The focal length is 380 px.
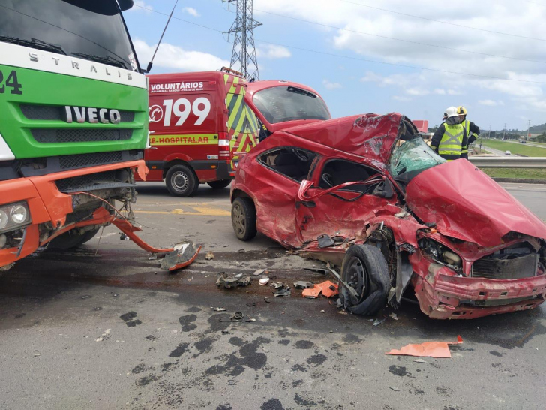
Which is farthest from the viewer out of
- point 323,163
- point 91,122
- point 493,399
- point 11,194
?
point 323,163

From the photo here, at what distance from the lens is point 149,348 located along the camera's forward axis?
2.77 meters

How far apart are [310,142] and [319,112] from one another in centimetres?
157

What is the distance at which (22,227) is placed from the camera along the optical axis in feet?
9.21

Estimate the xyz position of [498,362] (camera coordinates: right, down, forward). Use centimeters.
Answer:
(151, 105, 257)

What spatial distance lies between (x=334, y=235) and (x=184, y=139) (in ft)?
20.7

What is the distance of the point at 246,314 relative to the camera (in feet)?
10.8

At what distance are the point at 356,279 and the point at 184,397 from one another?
1.67 meters

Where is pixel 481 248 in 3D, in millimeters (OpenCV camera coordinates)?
(1489, 314, 2746)

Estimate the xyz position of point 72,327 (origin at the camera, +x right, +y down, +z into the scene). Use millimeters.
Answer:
(-1616, 988, 3092)

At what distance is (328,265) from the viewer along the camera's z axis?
4160 millimetres

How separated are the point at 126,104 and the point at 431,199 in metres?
3.06

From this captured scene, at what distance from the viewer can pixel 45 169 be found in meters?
3.01

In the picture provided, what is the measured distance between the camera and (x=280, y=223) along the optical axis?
4.64 m

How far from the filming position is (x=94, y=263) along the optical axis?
184 inches

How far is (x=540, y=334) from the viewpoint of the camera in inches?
115

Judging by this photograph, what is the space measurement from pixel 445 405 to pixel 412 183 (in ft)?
5.78

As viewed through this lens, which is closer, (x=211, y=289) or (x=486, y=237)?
(x=486, y=237)

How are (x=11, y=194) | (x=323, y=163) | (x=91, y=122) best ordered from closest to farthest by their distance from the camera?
(x=11, y=194), (x=91, y=122), (x=323, y=163)

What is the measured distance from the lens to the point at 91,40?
3.59 meters

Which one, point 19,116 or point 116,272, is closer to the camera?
point 19,116

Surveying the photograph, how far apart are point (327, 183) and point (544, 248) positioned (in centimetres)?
198

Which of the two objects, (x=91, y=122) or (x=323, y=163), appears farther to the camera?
(x=323, y=163)
